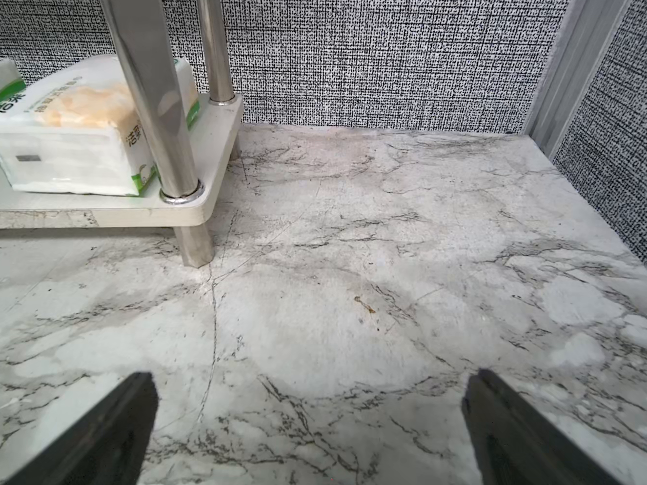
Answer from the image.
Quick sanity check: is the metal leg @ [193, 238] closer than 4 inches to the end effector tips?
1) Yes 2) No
2
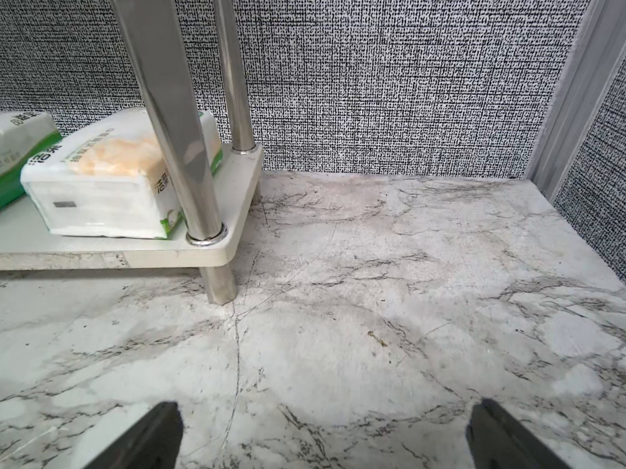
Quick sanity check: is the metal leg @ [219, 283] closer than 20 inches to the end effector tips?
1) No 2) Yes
2
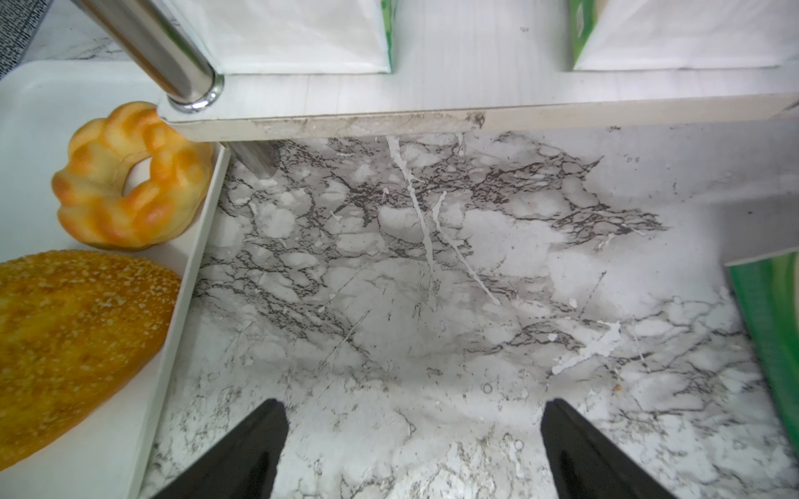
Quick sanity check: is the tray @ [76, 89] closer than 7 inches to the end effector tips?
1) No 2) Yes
1
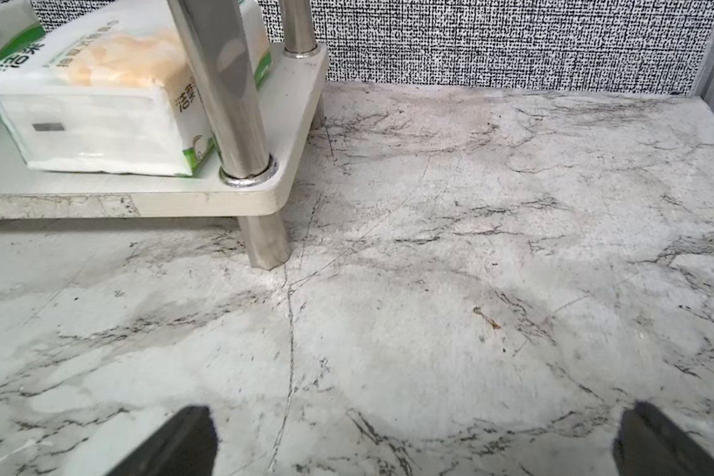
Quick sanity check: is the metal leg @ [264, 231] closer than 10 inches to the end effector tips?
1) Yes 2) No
1
